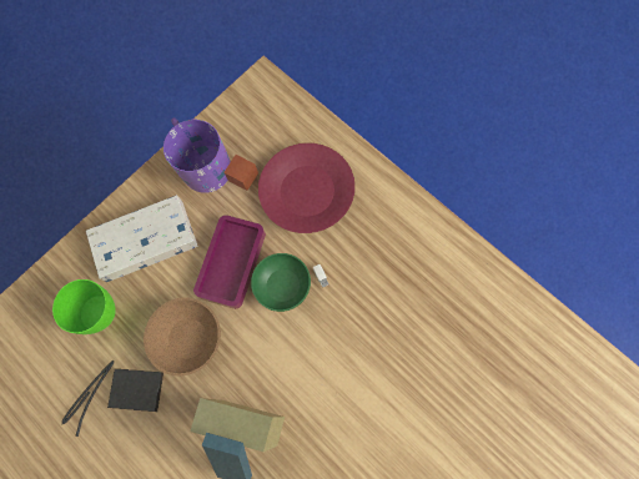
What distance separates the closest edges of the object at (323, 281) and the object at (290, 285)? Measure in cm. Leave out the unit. 1.6
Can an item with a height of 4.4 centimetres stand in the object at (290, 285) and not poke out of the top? no
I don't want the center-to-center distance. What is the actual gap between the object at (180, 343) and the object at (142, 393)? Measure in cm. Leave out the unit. 1.8
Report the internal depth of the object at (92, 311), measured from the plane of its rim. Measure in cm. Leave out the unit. 6.6
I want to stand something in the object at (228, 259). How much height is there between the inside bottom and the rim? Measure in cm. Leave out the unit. 1.6
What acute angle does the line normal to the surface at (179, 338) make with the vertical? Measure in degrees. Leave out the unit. 0
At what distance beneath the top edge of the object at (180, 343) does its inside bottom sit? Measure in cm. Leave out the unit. 3.1
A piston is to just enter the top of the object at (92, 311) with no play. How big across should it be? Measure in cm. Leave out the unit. 8.2
